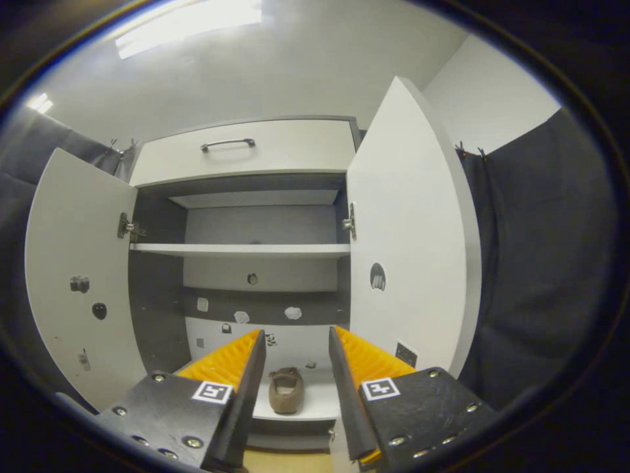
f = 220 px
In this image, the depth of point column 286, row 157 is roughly 14 in.
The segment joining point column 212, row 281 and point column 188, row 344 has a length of 11 in.
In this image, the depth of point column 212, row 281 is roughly 23 in.
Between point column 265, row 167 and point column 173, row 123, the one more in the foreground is point column 265, row 167.
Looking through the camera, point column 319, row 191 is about 19 in away.
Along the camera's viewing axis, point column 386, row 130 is 7 in out.
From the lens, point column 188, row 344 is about 21 in away.
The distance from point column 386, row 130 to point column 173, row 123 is 68 in.
